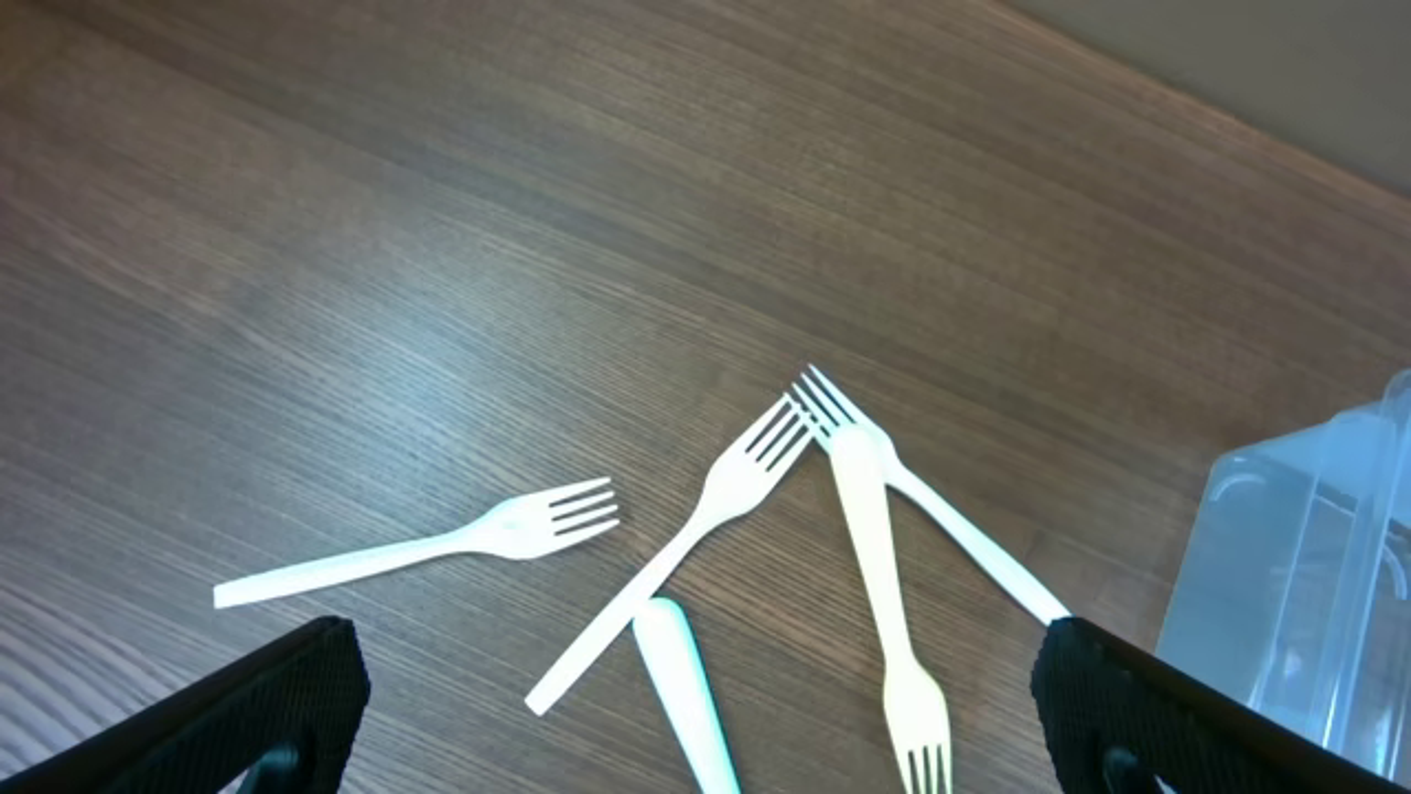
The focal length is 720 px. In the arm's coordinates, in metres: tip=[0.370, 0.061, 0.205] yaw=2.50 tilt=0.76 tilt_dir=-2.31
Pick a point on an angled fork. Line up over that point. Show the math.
Angled fork: pixel (541, 521)
Where the gripper would land: (654, 628)
Offset right in the image ≈ -0.050 m
Offset up in the image ≈ 0.044 m
Image right, in the arm's axes = (cos(yaw), sin(yaw)) = (cos(2.50), sin(2.50)) = (-0.801, 0.598)
Image up, in the arm's axes = (-sin(yaw), cos(yaw)) = (-0.598, -0.801)
Move = offset right × image right + offset up × image up = -0.050 × (-0.801, 0.598) + 0.044 × (-0.598, -0.801) = (0.014, -0.065) m
Goal = tip + move = (0.370, 0.061) + (0.014, -0.065) = (0.384, -0.004) m
Length of the move = √(0.014² + (-0.065)²) = 0.066 m
Lined up before the move (within 0.02 m)? 0.066 ≥ 0.02, so no
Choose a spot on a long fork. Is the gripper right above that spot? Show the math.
Long fork: pixel (752, 464)
Where the gripper would land: (654, 628)
Offset right in the image ≈ 0.043 m
Offset up in the image ≈ 0.072 m
Image right, in the arm's axes = (cos(yaw), sin(yaw)) = (cos(2.50), sin(2.50)) = (-0.801, 0.598)
Image up, in the arm's axes = (-sin(yaw), cos(yaw)) = (-0.598, -0.801)
Move = offset right × image right + offset up × image up = 0.043 × (-0.801, 0.598) + 0.072 × (-0.598, -0.801) = (-0.077, -0.032) m
Goal = tip + move = (0.370, 0.061) + (-0.077, -0.032) = (0.293, 0.029) m
Length of the move = √((-0.077)² + (-0.032)²) = 0.083 m
Lined up (within 0.02 m)? 0.083 ≥ 0.02, so no
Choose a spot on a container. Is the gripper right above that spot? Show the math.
Container: pixel (1286, 629)
Where the gripper would land: (654, 628)
Offset right in the image ≈ 0.230 m
Offset up in the image ≈ 0.001 m
Image right, in the arm's axes = (cos(yaw), sin(yaw)) = (cos(2.50), sin(2.50)) = (-0.801, 0.598)
Image up, in the arm's axes = (-sin(yaw), cos(yaw)) = (-0.598, -0.801)
Move = offset right × image right + offset up × image up = 0.230 × (-0.801, 0.598) + 0.001 × (-0.598, -0.801) = (-0.185, 0.137) m
Goal = tip + move = (0.370, 0.061) + (-0.185, 0.137) = (0.185, 0.198) m
Length of the move = √((-0.185)² + 0.137²) = 0.230 m
Lined up (within 0.02 m)? 0.230 ≥ 0.02, so no
